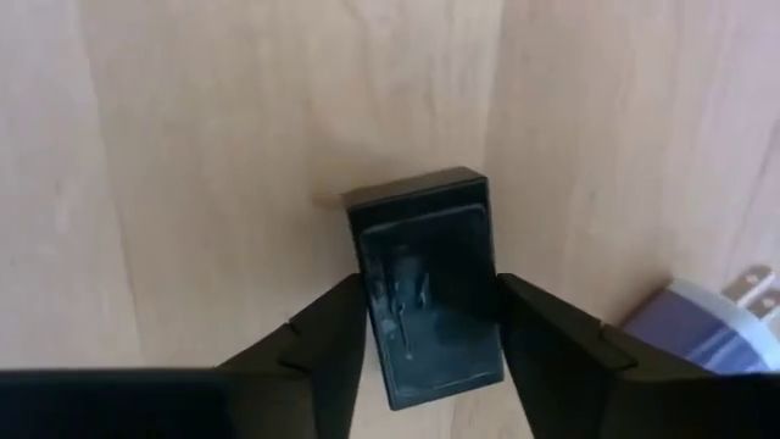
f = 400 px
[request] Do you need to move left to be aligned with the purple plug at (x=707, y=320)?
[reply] no
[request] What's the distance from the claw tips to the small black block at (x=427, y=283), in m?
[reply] 0.01
